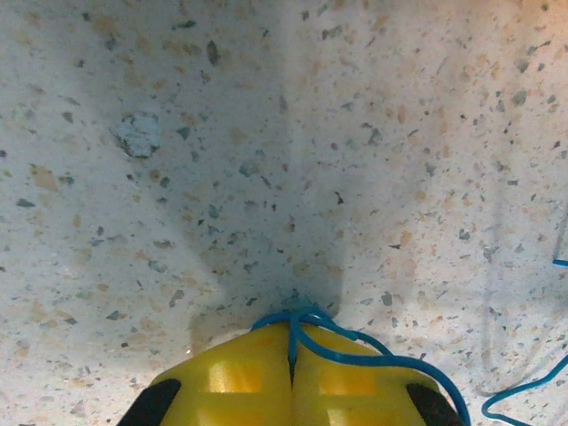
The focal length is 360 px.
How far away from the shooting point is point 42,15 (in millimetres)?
55

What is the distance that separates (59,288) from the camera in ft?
0.24

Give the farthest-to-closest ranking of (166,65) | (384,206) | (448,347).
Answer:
(448,347)
(384,206)
(166,65)

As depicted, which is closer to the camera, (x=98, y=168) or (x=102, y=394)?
(x=98, y=168)

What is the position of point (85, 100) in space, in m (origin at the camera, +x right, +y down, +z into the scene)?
(-0.034, -0.019, 0.061)

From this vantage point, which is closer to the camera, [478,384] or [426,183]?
[426,183]

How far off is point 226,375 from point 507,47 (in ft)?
0.30

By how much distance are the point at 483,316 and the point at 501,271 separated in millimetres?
16

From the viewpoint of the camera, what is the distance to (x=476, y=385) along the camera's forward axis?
4.80 inches

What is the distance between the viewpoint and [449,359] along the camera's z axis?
11.3 centimetres

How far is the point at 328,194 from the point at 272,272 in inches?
0.88

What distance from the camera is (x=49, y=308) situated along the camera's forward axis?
0.07m

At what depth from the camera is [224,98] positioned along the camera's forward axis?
0.216ft

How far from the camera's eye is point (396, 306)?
9.7cm

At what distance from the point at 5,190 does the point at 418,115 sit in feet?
0.27

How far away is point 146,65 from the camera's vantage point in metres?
0.06

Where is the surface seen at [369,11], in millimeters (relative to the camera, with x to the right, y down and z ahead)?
(16, -38, 65)
